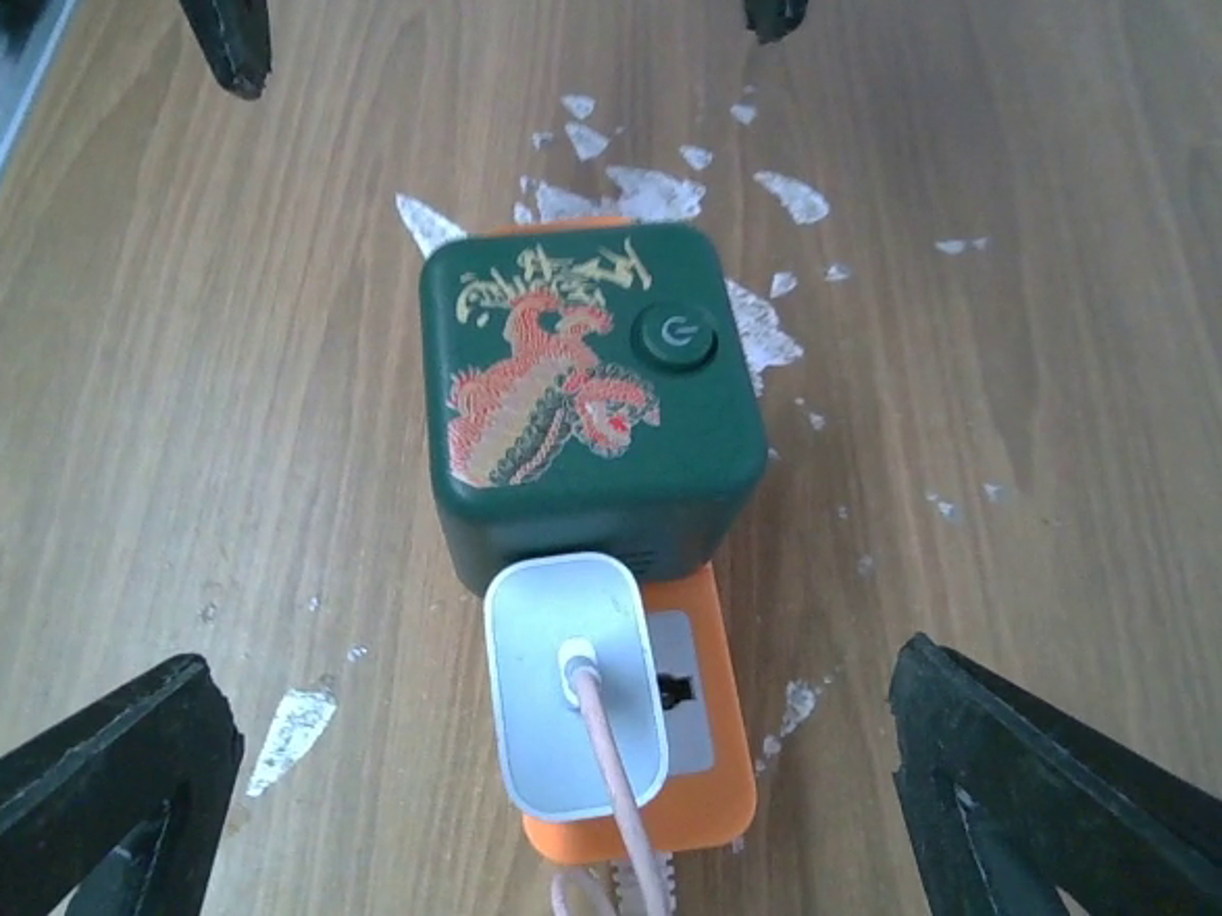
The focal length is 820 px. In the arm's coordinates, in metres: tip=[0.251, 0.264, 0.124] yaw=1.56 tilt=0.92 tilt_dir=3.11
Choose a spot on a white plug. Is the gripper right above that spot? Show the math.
White plug: at (577, 654)
Where the gripper would land: (558, 732)
Offset right in the picture ≈ 0.003 m
Offset up in the picture ≈ 0.012 m
Picture right, in the arm's axes = (cos(yaw), sin(yaw)) = (cos(1.56), sin(1.56)) = (0.011, 1.000)
Picture up, in the arm's axes = (-sin(yaw), cos(yaw)) = (-1.000, 0.011)
Move = offset right × picture right + offset up × picture up = 0.003 × (0.011, 1.000) + 0.012 × (-1.000, 0.011) = (-0.012, 0.003) m
Target = tip + move = (0.251, 0.264) + (-0.012, 0.003) = (0.239, 0.267) m
Distance to move = √((-0.012)² + 0.003²) = 0.012 m
Lined up (within 0.02 m)? 0.012 < 0.02, so yes
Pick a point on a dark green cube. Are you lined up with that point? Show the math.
Dark green cube: at (594, 425)
Where the gripper would land: (558, 732)
Offset right in the picture ≈ 0.006 m
Offset up in the picture ≈ 0.045 m
Picture right, in the arm's axes = (cos(yaw), sin(yaw)) = (cos(1.56), sin(1.56)) = (0.011, 1.000)
Picture up, in the arm's axes = (-sin(yaw), cos(yaw)) = (-1.000, 0.011)
Move = offset right × picture right + offset up × picture up = 0.006 × (0.011, 1.000) + 0.045 × (-1.000, 0.011) = (-0.045, 0.006) m
Target = tip + move = (0.251, 0.264) + (-0.045, 0.006) = (0.206, 0.270) m
Distance to move = √((-0.045)² + 0.006²) = 0.045 m
Lined up (within 0.02 m)? 0.045 ≥ 0.02, so no
